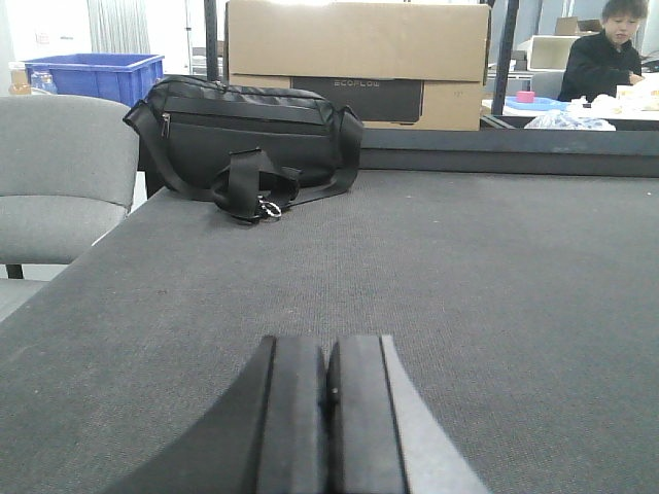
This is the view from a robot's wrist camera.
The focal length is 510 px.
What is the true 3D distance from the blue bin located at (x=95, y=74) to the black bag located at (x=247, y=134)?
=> 82.5 cm
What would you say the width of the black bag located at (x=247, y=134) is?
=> 32.5 cm
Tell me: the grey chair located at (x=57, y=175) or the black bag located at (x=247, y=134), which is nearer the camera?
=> the black bag
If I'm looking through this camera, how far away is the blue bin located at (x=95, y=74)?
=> 137.0 cm
